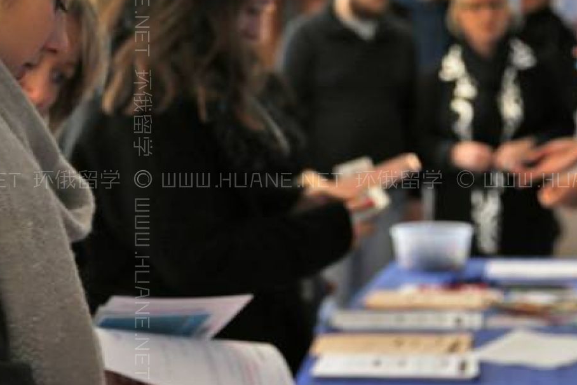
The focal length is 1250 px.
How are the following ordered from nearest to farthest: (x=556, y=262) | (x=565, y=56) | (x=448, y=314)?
(x=448, y=314) < (x=556, y=262) < (x=565, y=56)

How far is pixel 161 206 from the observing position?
6.20 feet

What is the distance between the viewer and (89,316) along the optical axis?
3.54ft

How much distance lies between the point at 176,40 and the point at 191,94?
95 mm

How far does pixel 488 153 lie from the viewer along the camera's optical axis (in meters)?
4.04

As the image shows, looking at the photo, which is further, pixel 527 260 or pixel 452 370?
pixel 527 260

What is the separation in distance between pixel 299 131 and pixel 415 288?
1.03 metres

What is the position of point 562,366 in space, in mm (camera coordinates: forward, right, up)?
(2413, 532, -337)

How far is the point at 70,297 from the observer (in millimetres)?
1047

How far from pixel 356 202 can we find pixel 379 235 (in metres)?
2.80

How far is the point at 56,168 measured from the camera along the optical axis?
1.17 m

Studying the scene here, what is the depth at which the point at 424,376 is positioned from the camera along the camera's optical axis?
7.74 feet

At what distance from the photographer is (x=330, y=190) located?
7.71ft

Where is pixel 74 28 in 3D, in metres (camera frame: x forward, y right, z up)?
(1.81, -0.31, 0.23)

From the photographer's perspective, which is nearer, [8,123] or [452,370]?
[8,123]

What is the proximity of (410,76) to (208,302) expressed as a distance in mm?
3347

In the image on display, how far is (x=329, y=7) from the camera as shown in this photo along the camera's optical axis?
4819 mm

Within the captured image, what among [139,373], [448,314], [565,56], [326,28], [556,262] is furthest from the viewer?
[565,56]

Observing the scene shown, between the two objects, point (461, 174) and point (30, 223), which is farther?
point (461, 174)

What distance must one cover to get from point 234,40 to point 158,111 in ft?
0.61

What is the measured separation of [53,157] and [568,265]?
104 inches

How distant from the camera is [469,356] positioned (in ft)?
8.19

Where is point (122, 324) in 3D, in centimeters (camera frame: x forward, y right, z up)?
(155, -21, -16)
